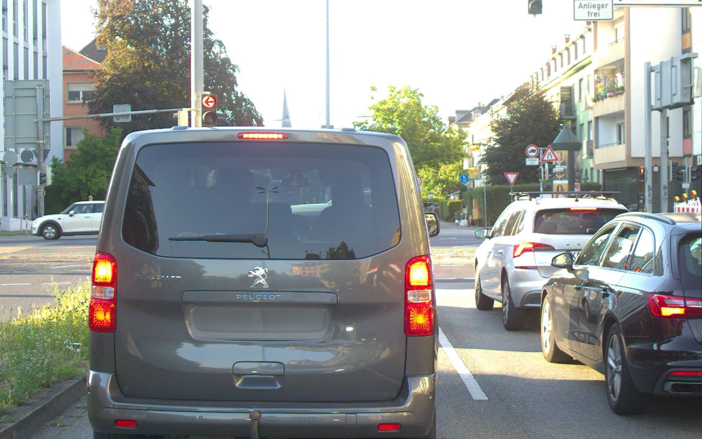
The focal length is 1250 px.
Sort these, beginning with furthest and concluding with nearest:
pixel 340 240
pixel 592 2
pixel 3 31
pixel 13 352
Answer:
pixel 3 31 → pixel 592 2 → pixel 13 352 → pixel 340 240

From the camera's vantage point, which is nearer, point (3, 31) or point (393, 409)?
point (393, 409)

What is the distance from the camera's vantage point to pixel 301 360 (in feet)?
20.6

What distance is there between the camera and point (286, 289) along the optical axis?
6242 mm

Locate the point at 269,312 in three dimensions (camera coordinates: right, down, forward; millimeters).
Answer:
(-396, 480, 6243)

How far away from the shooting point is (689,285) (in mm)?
8150

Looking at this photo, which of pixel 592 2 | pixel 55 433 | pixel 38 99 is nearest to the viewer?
pixel 55 433

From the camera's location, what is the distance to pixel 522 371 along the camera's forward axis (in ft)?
36.9

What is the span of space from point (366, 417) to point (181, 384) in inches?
36.9

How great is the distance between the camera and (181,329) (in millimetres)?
6292

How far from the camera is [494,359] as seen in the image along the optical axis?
39.6ft

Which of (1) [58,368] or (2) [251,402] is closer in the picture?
(2) [251,402]

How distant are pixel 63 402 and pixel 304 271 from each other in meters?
3.24

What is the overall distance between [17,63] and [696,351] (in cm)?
7244

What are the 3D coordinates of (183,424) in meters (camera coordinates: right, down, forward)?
(-0.81, 1.02, 6.16)

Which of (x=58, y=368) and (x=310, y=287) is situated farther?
(x=58, y=368)

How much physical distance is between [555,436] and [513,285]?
22.3 ft

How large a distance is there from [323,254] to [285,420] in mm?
837

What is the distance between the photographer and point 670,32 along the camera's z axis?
2650 inches

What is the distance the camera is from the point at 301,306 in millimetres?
6286

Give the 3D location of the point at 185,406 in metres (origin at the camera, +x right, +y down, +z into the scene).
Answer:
(-0.82, 0.95, 6.25)

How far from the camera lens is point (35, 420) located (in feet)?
26.0

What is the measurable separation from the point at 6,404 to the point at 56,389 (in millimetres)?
801
